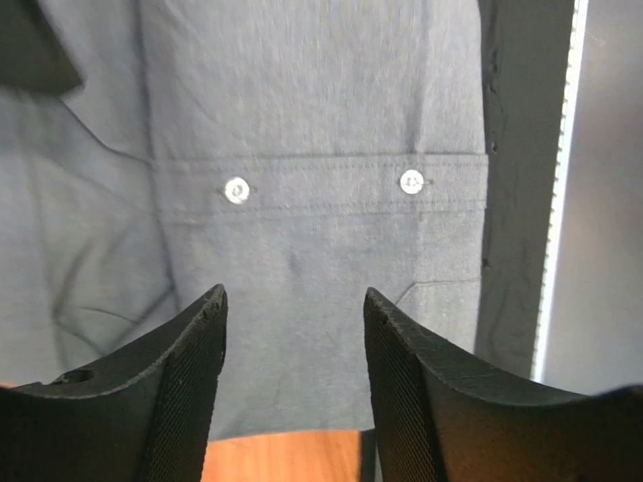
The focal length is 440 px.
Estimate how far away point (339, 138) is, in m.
0.215
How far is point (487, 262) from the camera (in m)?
0.299
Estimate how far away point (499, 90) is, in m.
0.274
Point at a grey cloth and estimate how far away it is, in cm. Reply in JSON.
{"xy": [309, 98], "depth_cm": 20.8}
